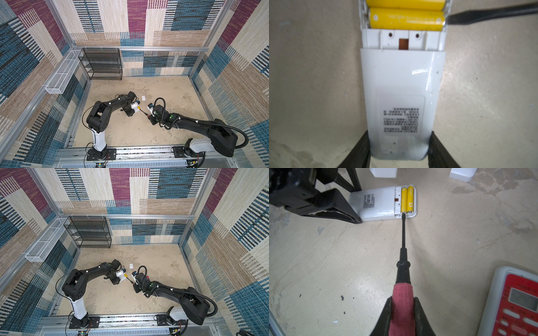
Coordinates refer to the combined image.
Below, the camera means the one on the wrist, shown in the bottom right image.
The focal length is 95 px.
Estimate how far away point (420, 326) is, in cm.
6.2
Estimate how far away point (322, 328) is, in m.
0.16
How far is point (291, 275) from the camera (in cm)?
19.2
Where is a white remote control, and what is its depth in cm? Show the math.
Location: (376, 203)
Opposite edges: (382, 188), (385, 219)
Size in the image = √((385 − 382)² + (219 − 188)²) = 31 px
Physical size ≈ 5.3 cm
Distance = focal length × physical size / size in the image = 95 × 5.3 / 31 = 16.2 cm
